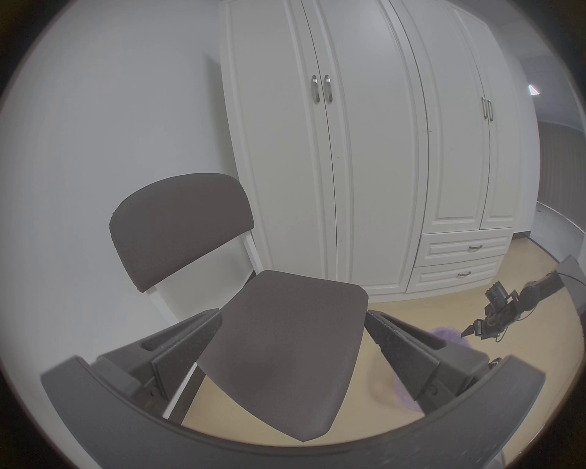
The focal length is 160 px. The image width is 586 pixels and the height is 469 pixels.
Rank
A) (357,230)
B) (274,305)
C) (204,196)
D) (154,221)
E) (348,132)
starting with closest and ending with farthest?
1. (154,221)
2. (204,196)
3. (274,305)
4. (348,132)
5. (357,230)

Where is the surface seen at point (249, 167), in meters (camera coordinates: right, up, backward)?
(-0.180, 0.286, -0.621)

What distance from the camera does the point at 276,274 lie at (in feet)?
1.72

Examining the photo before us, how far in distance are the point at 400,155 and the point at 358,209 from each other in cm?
27.3

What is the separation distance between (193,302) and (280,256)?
0.47 m

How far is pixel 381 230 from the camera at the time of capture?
63.3cm

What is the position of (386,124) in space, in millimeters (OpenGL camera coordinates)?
(345, 408, -452)

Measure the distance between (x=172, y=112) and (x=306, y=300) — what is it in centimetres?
87.9

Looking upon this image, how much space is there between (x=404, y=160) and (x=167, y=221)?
2.545 feet

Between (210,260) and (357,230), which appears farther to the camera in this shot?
(210,260)

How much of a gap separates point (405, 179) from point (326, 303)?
554 millimetres

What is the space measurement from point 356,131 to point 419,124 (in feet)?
0.86

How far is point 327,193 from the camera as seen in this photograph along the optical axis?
0.61 meters

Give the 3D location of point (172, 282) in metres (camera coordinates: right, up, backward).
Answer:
(-0.476, -0.187, -0.519)

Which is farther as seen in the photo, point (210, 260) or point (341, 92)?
point (210, 260)

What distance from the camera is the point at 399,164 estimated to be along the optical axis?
506 millimetres

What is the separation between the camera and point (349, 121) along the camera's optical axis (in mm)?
478

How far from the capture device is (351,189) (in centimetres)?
58.7

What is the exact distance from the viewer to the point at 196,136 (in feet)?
1.98

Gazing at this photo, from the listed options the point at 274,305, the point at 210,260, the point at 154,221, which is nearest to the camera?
the point at 154,221

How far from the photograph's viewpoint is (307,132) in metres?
0.52

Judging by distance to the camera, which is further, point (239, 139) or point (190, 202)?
point (239, 139)

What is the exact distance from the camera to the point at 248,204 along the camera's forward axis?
19.86 inches
